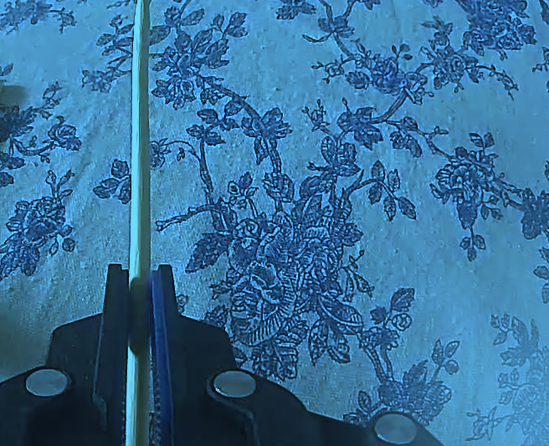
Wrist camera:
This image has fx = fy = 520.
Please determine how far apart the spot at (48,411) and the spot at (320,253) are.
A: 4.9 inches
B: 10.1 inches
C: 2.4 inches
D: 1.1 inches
A
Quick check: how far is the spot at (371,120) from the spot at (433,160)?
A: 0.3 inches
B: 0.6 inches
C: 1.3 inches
C
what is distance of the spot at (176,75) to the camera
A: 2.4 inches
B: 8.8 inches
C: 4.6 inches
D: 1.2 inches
B
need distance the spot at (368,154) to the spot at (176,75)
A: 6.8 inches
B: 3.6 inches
B
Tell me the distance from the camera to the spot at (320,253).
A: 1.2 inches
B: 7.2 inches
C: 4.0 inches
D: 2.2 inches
B
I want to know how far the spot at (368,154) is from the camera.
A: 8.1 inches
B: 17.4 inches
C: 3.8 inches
A
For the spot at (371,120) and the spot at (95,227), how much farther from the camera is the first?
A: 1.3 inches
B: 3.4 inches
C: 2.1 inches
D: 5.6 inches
A
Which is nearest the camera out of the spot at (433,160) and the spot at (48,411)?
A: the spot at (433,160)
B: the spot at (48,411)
B
